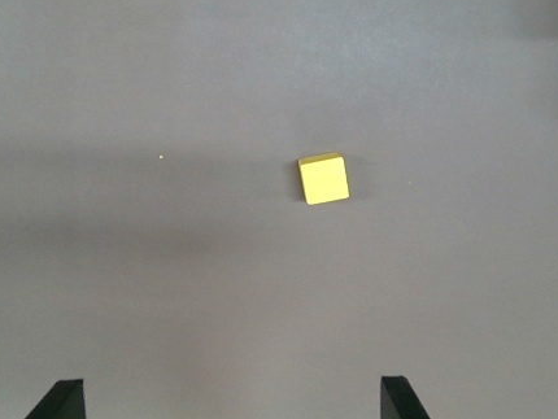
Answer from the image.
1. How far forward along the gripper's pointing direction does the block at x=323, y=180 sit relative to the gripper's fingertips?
421mm
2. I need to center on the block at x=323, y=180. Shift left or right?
right
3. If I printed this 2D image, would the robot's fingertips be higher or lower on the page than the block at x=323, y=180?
lower
